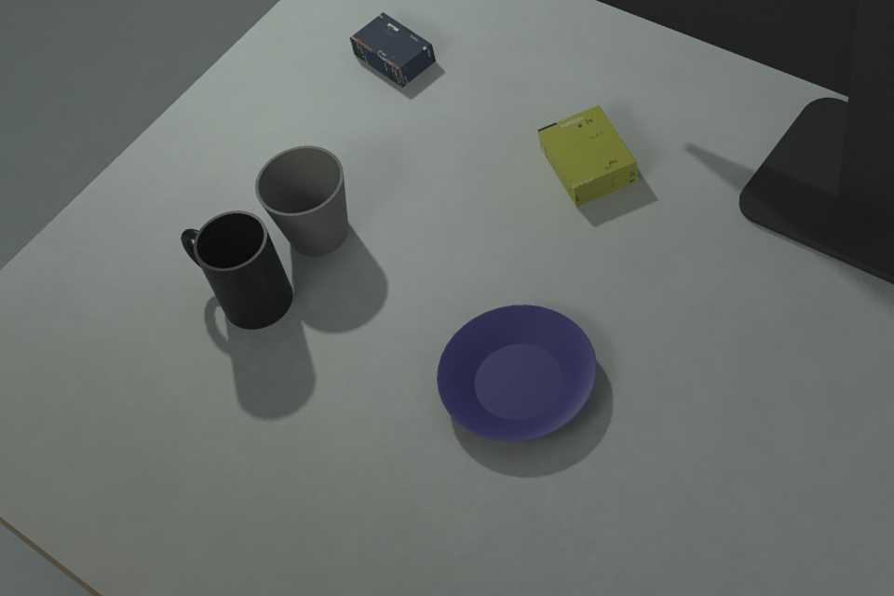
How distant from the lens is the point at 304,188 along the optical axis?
137.6cm

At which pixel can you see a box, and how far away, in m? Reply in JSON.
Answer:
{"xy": [392, 49], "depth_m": 1.477}

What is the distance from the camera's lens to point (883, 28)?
1.096m

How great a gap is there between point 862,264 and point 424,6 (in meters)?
0.578

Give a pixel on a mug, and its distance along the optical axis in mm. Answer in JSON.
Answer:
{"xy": [249, 283], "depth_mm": 1271}

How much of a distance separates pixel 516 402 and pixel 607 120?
0.316 meters

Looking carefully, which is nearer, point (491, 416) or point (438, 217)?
point (491, 416)

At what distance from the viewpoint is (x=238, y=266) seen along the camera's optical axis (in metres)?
1.251

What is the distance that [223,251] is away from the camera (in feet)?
4.336

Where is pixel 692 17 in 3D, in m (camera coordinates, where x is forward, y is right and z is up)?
(1.269, 0.224, 0.257)

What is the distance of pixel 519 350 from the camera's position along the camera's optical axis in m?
1.261

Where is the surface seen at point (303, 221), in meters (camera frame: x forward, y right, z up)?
(1.303, -0.135, 0.072)

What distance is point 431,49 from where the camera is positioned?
1.478 meters

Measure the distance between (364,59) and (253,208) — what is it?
218 mm

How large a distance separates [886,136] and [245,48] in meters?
0.718

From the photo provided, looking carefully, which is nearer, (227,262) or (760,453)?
(760,453)

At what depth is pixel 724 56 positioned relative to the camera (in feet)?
4.699

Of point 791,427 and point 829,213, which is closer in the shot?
point 791,427

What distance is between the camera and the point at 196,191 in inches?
56.75
